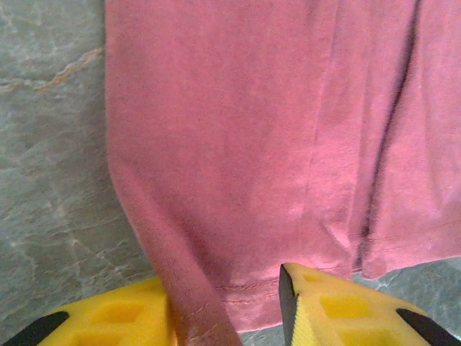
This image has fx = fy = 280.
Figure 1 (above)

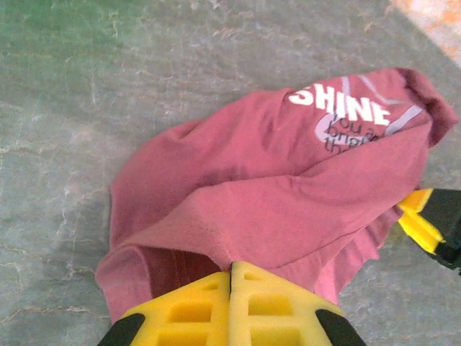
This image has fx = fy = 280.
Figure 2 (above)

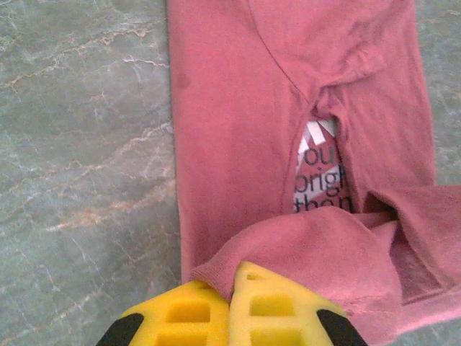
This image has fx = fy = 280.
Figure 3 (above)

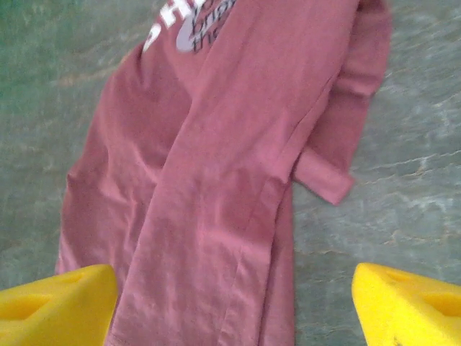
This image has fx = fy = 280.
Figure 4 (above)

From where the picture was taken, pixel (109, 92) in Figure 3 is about nineteen centimetres away.
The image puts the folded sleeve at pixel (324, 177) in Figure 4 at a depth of twenty-one centimetres.
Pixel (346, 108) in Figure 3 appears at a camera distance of twenty-four centimetres.
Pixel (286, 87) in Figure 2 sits thirty-two centimetres from the camera.
